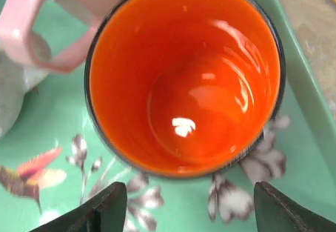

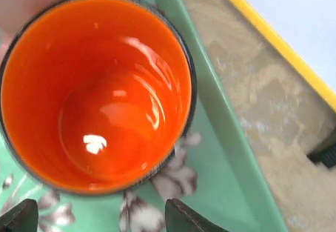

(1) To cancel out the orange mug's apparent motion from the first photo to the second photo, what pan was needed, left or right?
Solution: left
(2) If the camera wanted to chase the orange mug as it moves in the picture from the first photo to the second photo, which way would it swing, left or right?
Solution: left
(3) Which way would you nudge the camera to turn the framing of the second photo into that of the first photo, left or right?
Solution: left
